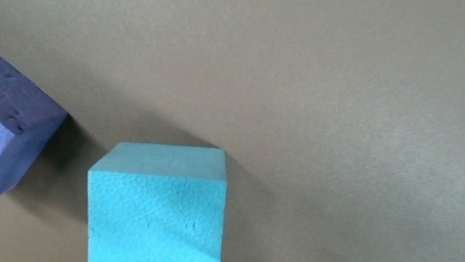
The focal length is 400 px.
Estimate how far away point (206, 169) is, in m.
0.183
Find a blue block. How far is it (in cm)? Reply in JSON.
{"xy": [157, 195], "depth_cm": 16.9}
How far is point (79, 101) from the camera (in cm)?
22.2
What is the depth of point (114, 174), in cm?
16.7
